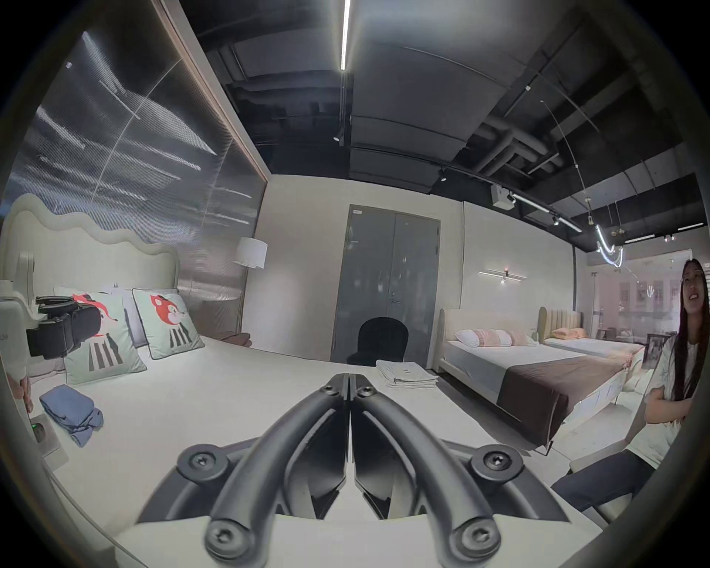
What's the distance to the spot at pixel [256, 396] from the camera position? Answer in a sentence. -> The estimated depth of the spot at pixel [256, 396] from the camera is 2.3 ft.
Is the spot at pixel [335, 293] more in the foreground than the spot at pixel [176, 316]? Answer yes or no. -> no
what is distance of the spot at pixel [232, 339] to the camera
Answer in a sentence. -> The z-distance from the camera to the spot at pixel [232, 339] is 5.5 ft.
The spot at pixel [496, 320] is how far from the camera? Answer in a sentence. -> The distance from the camera to the spot at pixel [496, 320] comes out to 9.1 ft.
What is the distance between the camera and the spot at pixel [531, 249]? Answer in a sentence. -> Looking through the camera, the spot at pixel [531, 249] is about 10.3 ft away.
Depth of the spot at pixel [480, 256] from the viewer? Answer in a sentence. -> The camera sees the spot at pixel [480, 256] at a depth of 10.0 ft.
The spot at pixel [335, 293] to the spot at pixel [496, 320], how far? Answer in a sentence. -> A straight line from the spot at pixel [335, 293] to the spot at pixel [496, 320] would be 8.3 ft long.
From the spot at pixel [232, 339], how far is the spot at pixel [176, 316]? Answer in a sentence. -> In the real scene, the spot at pixel [232, 339] and the spot at pixel [176, 316] are separated by 2.7 ft, point to point.
